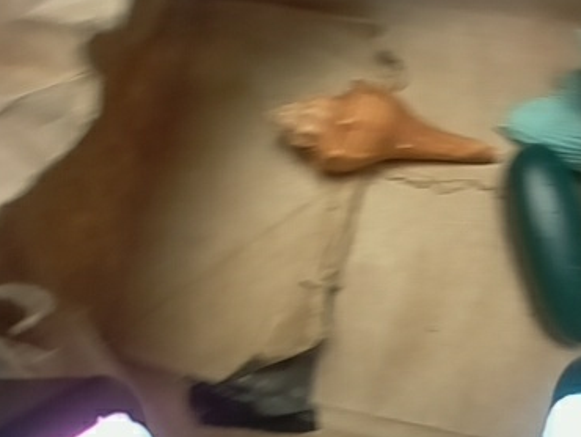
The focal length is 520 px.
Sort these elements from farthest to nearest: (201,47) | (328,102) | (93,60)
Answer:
(201,47) → (328,102) → (93,60)

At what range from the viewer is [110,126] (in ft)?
0.68

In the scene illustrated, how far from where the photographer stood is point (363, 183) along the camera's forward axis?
0.20m

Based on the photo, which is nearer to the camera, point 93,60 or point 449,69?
point 93,60

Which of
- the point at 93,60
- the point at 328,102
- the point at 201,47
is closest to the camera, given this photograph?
the point at 93,60

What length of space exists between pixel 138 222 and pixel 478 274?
5.34 inches

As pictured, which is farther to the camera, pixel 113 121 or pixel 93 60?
pixel 113 121

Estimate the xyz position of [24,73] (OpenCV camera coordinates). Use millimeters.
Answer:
(-61, -33, 119)

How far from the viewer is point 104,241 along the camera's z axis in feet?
0.68

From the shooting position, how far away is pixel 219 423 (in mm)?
195

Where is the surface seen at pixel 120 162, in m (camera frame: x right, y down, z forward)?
(-0.069, -0.022, 0.212)

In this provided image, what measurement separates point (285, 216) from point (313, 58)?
0.07 m

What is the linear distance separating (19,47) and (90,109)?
24 millimetres

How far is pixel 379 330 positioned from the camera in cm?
19.4

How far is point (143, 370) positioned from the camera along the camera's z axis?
20.4cm

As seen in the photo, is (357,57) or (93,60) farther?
(357,57)

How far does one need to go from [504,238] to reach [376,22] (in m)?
0.10

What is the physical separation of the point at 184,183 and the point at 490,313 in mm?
130

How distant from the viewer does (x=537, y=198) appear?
17.6 centimetres

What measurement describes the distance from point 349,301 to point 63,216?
111 mm

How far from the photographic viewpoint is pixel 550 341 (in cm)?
18.4

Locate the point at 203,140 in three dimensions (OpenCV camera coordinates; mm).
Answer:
(-36, -32, 215)

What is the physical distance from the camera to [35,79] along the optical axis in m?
0.12
